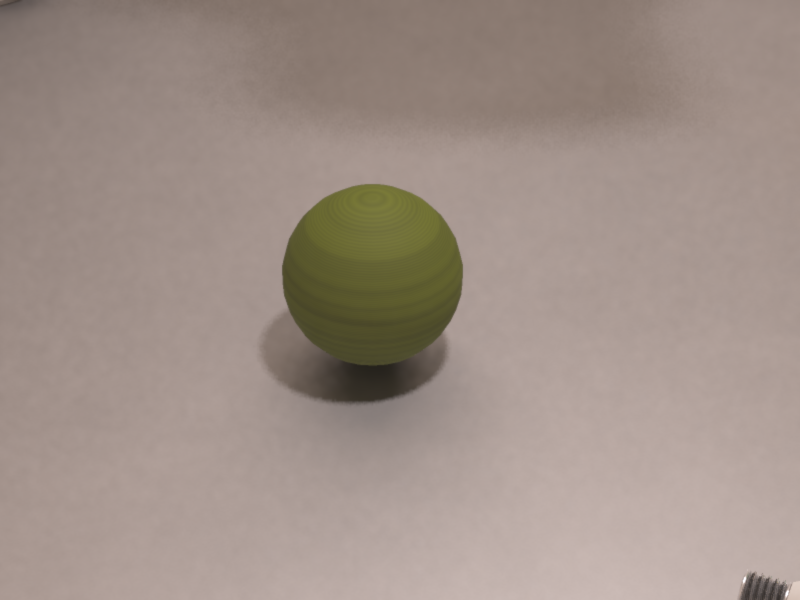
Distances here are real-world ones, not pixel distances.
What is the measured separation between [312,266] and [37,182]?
166mm

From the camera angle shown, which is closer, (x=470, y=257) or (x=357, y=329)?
(x=357, y=329)

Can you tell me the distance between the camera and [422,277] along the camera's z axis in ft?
1.576

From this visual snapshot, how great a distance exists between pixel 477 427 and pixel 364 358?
0.133ft

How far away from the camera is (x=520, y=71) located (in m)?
0.677

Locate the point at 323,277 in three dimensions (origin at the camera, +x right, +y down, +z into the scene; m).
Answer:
(-0.023, -0.007, 0.480)

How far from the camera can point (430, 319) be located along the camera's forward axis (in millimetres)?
487

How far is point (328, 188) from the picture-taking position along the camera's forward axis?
60.0cm

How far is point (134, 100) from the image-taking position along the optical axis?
0.655 m

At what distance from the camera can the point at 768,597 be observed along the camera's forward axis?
0.410 metres

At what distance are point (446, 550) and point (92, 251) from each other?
0.191 m

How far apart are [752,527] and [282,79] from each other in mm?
306

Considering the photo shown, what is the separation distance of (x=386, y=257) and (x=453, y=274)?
2.5cm

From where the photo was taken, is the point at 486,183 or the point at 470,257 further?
the point at 486,183

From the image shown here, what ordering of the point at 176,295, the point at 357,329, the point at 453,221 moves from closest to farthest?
the point at 357,329
the point at 176,295
the point at 453,221

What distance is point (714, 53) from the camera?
0.692 m

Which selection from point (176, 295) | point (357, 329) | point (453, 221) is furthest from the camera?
point (453, 221)

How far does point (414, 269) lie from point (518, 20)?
0.269m

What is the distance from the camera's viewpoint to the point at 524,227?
579 mm

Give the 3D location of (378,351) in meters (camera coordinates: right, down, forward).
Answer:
(-0.007, 0.016, 0.488)

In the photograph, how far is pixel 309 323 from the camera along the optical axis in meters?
0.489

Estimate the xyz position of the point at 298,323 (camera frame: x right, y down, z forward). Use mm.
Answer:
(-31, 7, 497)
